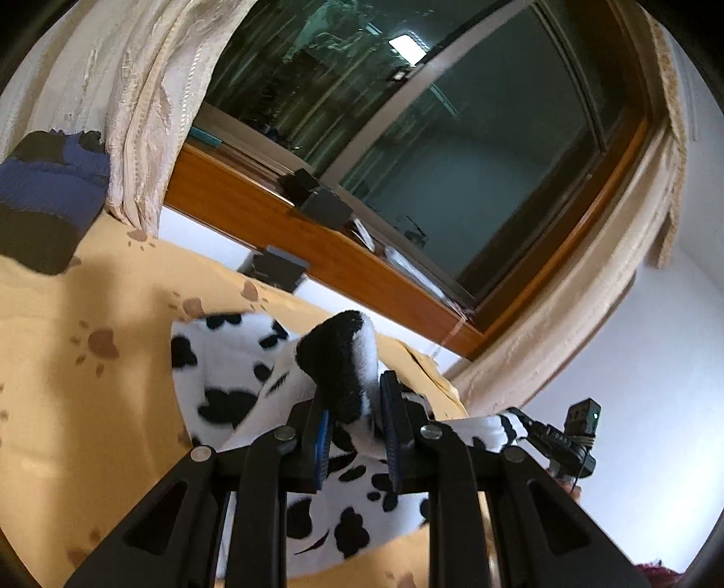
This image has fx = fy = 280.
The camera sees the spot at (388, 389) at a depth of 10.1 cm.
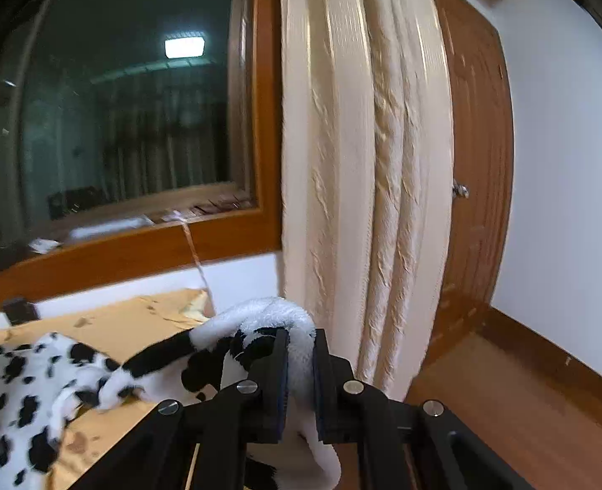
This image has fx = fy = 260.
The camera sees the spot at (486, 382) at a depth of 108.2 cm.
